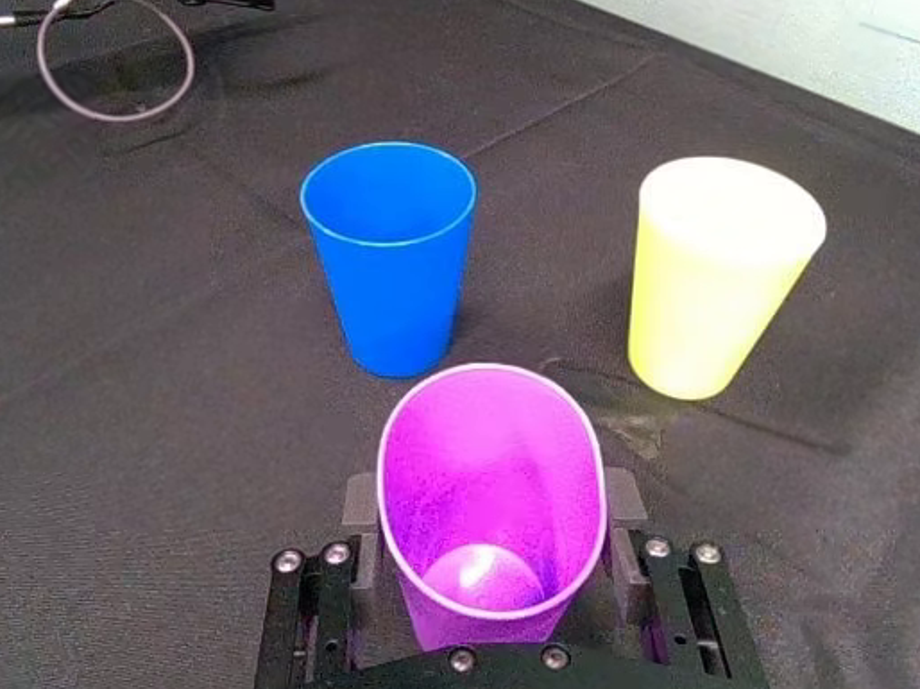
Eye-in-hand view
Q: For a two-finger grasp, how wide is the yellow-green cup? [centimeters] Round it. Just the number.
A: 6
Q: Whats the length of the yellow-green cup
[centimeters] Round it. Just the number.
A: 9
